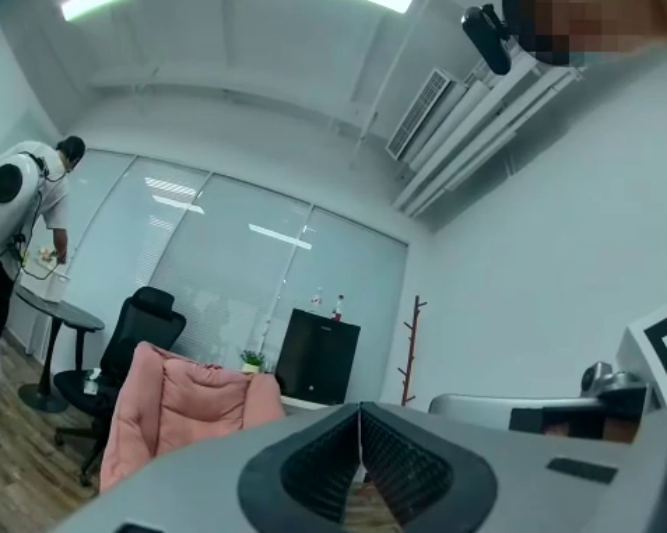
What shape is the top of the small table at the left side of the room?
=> Round
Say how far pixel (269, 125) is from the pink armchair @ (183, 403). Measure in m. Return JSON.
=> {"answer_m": 2.84}
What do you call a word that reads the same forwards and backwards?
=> A palindrome
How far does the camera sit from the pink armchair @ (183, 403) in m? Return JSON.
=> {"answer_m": 0.61}
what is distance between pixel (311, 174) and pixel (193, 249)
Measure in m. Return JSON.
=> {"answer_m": 1.37}
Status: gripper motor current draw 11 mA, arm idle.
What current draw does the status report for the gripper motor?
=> 11 mA
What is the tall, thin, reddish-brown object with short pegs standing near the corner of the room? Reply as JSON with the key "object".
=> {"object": "coat rack"}
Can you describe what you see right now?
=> A tilted wide-angle view of an office-like room shows a pink chair, a black office chair, a small dark cabinet or fridge with bottles on top, a coat rack, and a person leaning over by a small table on the left, with dark gripper jaws in the foreground.
